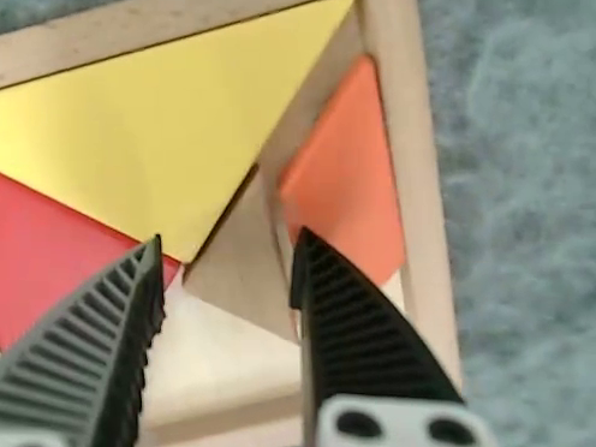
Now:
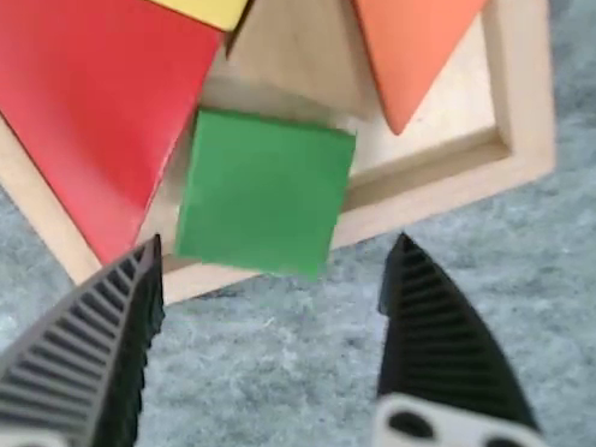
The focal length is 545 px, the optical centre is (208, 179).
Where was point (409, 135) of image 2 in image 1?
hidden
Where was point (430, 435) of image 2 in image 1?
on the gripper
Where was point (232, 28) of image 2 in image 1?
[189, 261]
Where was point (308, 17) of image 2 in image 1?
[252, 261]
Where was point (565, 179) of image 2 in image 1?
[475, 408]
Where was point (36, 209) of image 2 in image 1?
out of view
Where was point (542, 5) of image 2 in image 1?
[444, 271]
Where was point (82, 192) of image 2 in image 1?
hidden
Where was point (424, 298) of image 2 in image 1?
on the gripper
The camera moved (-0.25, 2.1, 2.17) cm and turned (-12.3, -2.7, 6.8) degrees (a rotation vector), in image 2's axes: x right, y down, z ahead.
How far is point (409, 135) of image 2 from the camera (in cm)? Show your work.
Same point in image 1: hidden, so can't triangulate
Estimated depth ≈ 12.8 cm
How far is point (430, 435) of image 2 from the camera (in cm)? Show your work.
Same point in image 1: it moves with the camera, so can't triangulate
Estimated depth ≈ 7.2 cm
